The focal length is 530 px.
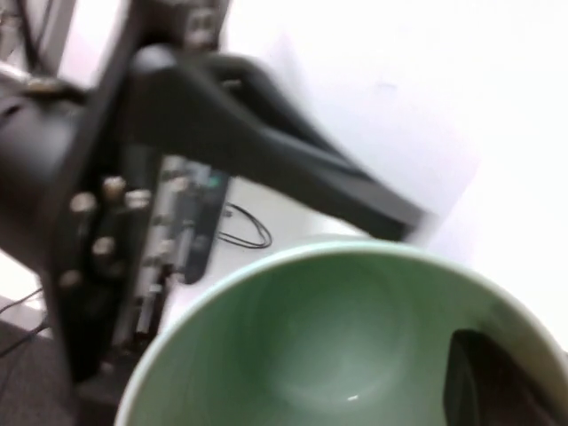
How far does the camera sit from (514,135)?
23.49 inches

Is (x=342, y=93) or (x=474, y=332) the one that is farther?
(x=342, y=93)

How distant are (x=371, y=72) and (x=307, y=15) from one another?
0.112 metres

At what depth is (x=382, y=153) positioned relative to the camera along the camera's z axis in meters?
0.657

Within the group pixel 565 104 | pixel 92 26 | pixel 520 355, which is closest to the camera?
pixel 520 355

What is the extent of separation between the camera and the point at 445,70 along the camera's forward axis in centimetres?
61.9

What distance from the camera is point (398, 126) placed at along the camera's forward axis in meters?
0.645

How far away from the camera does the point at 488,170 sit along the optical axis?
0.610 m

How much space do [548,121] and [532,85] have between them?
0.042 m

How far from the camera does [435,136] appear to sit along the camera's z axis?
630 mm

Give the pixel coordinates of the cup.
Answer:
(337, 347)

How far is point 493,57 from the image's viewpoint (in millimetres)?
600

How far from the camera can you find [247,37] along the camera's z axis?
712mm

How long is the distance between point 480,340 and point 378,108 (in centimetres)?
57.6

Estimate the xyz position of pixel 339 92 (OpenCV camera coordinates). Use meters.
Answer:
(0.078, -0.159, 0.670)

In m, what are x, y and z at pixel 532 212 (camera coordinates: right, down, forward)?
(0.282, -0.008, 0.596)

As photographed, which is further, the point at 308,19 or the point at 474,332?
the point at 308,19

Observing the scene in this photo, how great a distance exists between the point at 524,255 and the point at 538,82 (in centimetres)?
19.0
